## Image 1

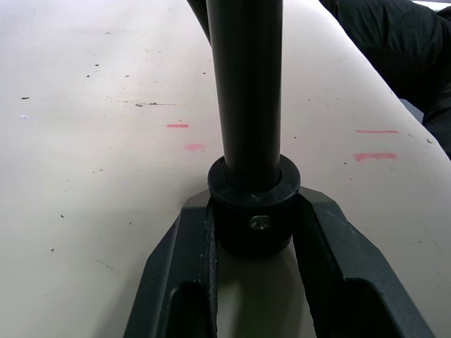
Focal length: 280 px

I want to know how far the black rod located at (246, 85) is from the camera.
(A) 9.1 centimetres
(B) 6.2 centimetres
B
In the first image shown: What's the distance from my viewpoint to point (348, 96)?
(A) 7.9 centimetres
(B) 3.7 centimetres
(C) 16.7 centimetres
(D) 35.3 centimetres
C
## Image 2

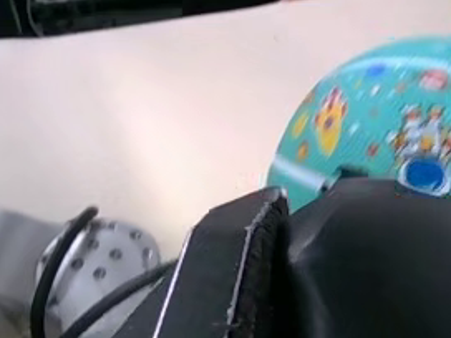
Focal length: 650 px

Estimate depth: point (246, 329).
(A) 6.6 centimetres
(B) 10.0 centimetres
A
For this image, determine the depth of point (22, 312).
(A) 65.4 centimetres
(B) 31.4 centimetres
B
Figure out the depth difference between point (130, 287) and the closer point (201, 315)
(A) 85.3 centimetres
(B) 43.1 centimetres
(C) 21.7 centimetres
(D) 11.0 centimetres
C
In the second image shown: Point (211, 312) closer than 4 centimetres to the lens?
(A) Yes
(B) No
B
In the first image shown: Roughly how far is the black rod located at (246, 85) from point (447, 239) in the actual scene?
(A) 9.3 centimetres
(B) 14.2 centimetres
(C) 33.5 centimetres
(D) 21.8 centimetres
A
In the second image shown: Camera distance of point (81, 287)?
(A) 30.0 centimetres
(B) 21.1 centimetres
A
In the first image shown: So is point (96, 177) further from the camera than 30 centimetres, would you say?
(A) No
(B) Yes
A
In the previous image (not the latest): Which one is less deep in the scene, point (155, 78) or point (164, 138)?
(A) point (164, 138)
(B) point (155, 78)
A
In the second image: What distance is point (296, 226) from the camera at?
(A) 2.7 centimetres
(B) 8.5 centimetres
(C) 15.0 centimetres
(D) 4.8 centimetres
B
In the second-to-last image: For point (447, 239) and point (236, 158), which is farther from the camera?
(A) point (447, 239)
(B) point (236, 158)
A
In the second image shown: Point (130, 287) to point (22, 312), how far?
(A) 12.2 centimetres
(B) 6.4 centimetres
B
